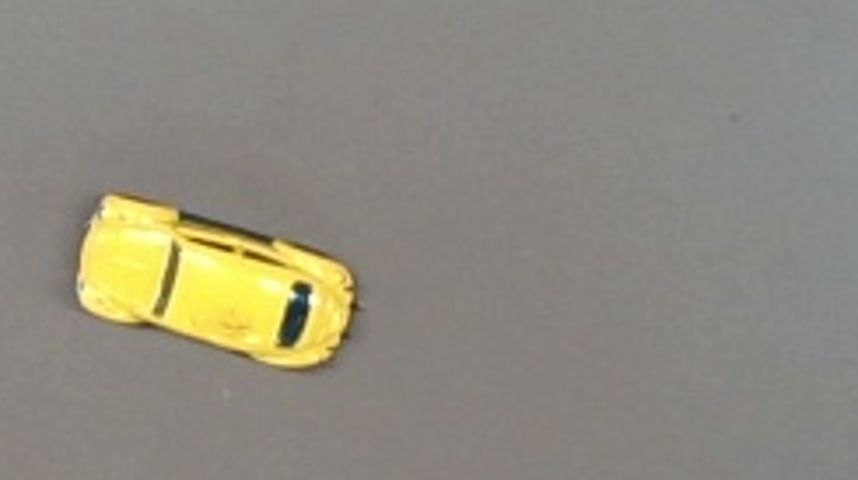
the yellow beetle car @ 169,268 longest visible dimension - 10.7 centimeters
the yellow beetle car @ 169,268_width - 4.5 centimeters
